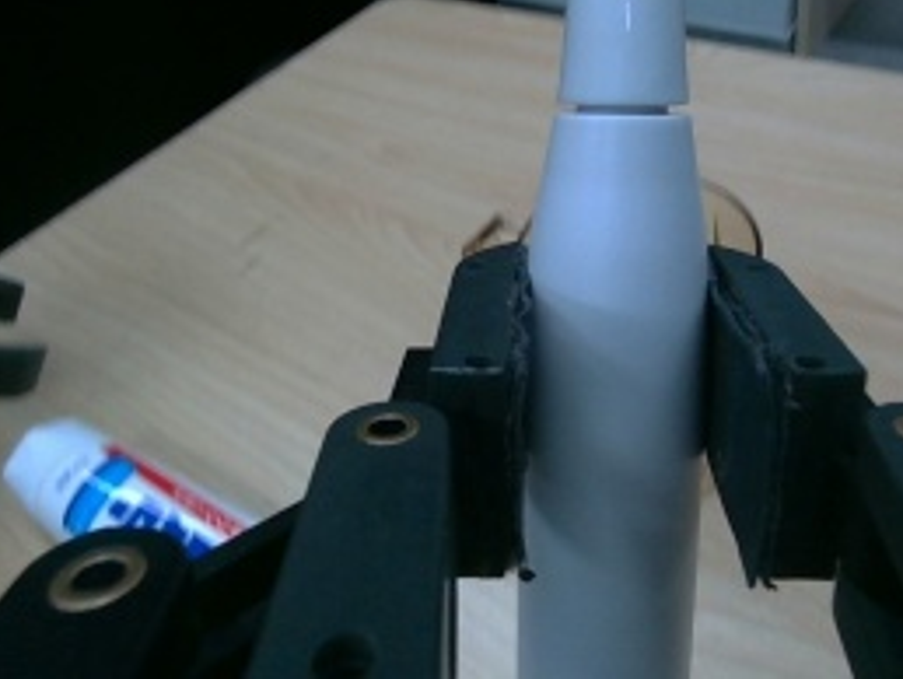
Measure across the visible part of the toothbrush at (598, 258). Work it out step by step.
Real size ≈ 2.1 cm
Edge pixels: (529, 257), (704, 262)
Size in the image = √((704 - 529)² + (262 - 257)²) = 175 px
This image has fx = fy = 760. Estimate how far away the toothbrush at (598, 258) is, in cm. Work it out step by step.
Depth = focal length · real size / size in the image = 760 · 2.1 / 175 = 9.1 cm
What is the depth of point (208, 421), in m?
0.346
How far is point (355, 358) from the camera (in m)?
0.360
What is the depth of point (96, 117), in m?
1.251
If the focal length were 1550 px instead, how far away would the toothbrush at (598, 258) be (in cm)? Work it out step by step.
Depth = focal length · real size / size in the image = 1550 · 2.1 / 175 = 18.6 cm
